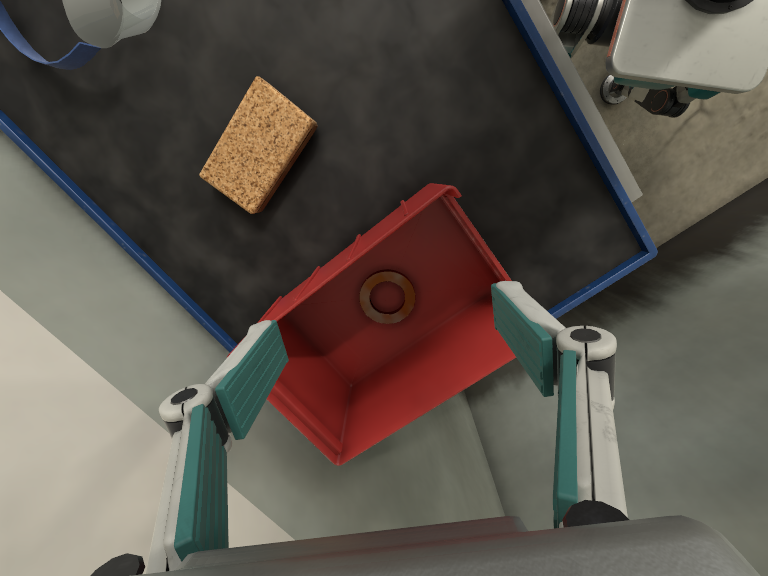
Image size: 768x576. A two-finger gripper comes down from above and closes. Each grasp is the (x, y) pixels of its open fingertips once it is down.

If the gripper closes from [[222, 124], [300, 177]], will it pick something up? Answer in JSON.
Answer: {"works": true}

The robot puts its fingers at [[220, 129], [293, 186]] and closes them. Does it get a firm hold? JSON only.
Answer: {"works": true}

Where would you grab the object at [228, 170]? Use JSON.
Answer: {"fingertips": [[226, 122], [298, 177]]}

